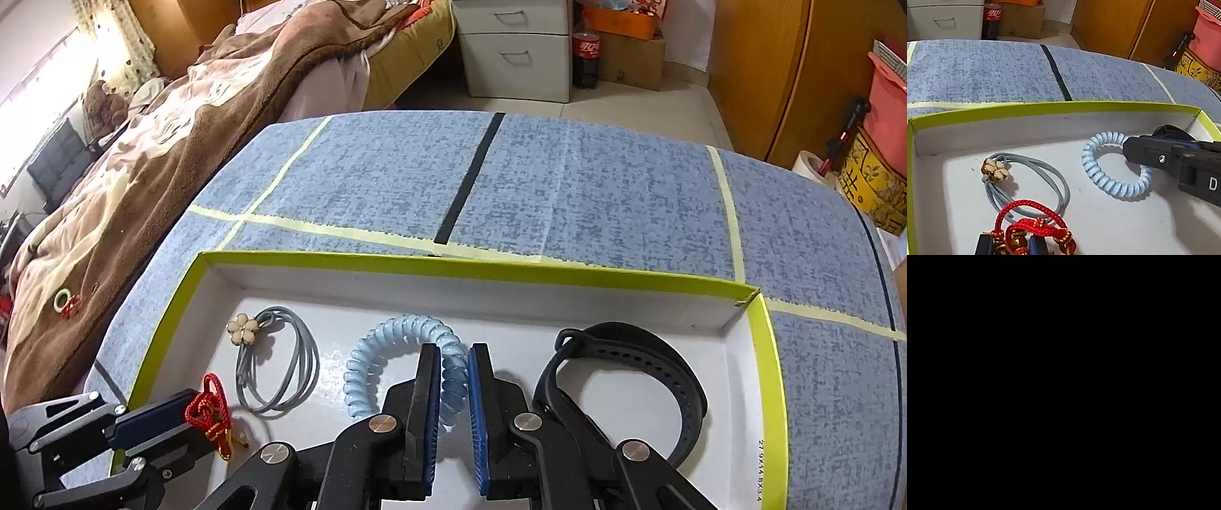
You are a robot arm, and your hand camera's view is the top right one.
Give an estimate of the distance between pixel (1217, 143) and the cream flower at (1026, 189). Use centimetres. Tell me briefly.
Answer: Straight line: 15 cm.
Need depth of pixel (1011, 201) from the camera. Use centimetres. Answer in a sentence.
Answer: That's 14 cm.
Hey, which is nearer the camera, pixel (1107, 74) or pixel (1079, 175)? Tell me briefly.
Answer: Pixel (1079, 175).
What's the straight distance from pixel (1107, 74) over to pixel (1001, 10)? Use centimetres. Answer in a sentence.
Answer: It comes to 127 cm.
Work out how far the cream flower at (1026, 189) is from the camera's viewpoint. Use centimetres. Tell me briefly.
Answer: Close to 15 cm.
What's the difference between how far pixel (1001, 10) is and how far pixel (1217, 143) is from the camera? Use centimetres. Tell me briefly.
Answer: by 117 cm
